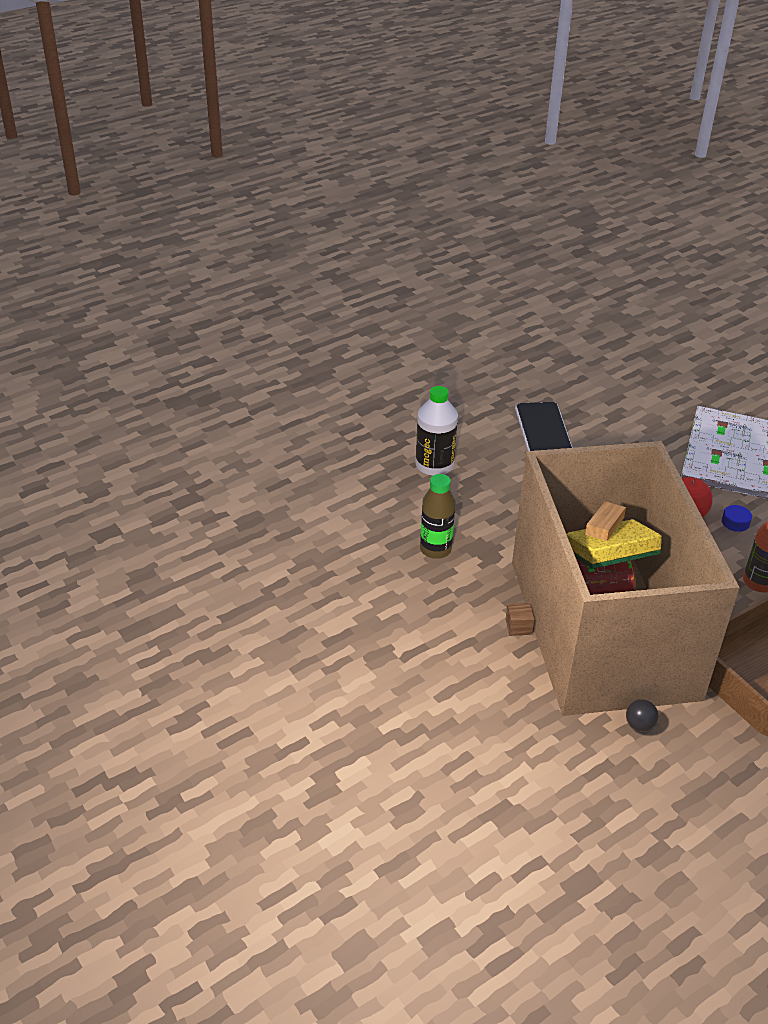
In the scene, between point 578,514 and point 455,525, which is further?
point 455,525

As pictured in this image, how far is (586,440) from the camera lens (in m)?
2.02

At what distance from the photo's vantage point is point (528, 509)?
1.65 m

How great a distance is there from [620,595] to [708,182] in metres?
1.73

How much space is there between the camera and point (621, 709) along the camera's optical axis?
5.135 feet

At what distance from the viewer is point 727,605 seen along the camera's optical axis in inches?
57.26

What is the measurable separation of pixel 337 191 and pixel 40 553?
52.23 inches

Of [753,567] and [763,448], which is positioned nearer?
[753,567]

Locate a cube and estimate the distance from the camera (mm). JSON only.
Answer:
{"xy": [519, 619], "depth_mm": 1644}

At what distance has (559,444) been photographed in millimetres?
1993

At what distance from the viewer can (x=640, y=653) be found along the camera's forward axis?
1.49m

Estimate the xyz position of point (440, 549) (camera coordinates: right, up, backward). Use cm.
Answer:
(8.7, -5.8, -177.1)

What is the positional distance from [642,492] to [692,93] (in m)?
1.92

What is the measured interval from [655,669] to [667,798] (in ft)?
0.55

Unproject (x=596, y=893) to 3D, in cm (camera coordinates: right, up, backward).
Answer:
(25.0, -45.0, -135.7)

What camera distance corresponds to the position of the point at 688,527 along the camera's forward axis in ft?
5.11

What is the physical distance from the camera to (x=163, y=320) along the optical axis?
2285 millimetres
